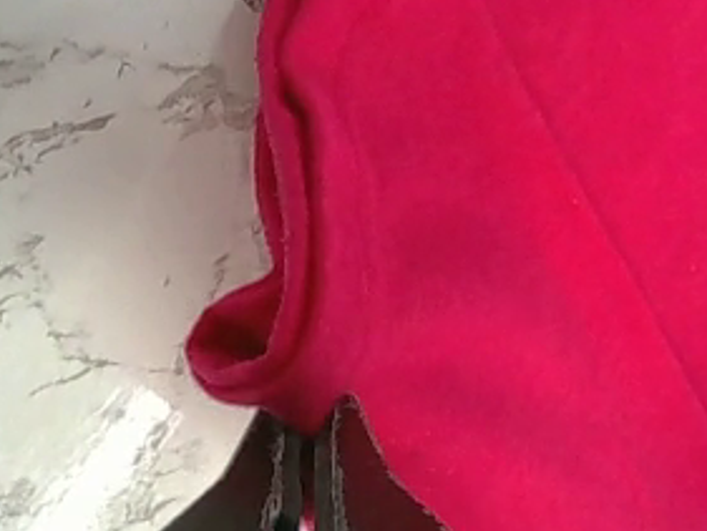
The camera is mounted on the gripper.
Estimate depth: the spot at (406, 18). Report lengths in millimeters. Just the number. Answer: 200
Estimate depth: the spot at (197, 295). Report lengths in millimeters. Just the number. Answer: 193
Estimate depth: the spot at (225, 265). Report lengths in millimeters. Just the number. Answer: 195
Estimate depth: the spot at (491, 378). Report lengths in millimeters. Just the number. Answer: 242
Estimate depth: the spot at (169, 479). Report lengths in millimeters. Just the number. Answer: 204
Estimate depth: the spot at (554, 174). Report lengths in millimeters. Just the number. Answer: 239
